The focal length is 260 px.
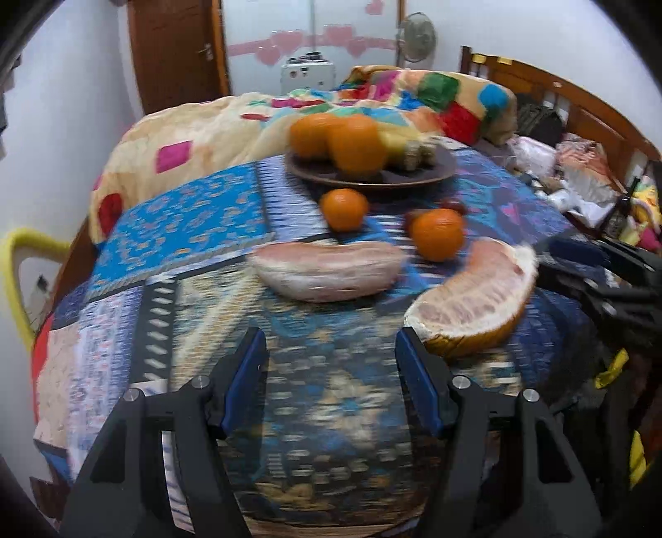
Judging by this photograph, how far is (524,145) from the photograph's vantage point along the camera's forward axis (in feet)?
2.25

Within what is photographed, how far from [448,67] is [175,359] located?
2107 millimetres

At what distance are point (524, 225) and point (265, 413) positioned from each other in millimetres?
262

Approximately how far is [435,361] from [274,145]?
0.47 meters

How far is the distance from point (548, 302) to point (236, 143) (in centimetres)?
56.0

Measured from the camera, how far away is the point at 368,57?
157.3 centimetres

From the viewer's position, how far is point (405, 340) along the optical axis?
10.2 centimetres

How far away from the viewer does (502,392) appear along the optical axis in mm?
97

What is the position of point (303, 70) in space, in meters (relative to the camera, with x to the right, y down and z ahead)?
(-0.188, -1.296, 1.306)

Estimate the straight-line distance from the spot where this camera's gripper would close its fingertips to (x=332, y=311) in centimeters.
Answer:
1.5

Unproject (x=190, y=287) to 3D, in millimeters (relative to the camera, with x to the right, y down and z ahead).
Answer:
(-100, 14, 160)

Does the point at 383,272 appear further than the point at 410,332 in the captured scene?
Yes

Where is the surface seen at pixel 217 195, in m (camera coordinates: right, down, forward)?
(-0.124, -0.078, 0.250)

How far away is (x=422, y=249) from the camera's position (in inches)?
6.12

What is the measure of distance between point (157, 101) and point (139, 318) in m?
2.75

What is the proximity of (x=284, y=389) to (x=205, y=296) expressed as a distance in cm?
8.5

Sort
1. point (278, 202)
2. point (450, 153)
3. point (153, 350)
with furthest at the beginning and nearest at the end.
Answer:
point (450, 153)
point (278, 202)
point (153, 350)

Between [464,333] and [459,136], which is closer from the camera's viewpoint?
[464,333]

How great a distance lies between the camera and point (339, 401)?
0.10m

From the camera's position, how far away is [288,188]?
0.806 ft

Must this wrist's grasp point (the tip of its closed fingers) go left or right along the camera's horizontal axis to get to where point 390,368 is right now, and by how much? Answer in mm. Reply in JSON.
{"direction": "right", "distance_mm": 29}

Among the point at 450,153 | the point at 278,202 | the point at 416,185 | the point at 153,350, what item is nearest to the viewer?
the point at 153,350

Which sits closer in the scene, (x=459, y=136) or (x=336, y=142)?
(x=336, y=142)

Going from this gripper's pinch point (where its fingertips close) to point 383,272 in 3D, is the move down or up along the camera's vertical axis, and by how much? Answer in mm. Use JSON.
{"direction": "up", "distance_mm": 32}

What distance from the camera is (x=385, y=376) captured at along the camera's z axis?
11.2 cm

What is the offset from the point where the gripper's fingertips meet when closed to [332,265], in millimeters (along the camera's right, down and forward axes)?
(1, -36, 7)

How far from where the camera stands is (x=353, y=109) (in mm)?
549
